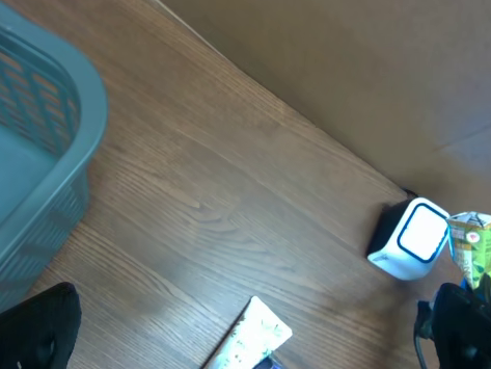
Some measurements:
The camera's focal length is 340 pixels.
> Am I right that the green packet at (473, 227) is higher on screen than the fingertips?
yes
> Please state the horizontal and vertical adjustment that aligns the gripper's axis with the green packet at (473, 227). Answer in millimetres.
279 mm to the right / 163 mm down
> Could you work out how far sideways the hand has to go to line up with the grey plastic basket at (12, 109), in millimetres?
279 mm to the left
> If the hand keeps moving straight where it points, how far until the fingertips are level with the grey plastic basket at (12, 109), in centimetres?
31.6 cm
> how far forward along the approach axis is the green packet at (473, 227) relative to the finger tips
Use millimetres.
283 mm
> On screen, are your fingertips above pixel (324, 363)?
yes
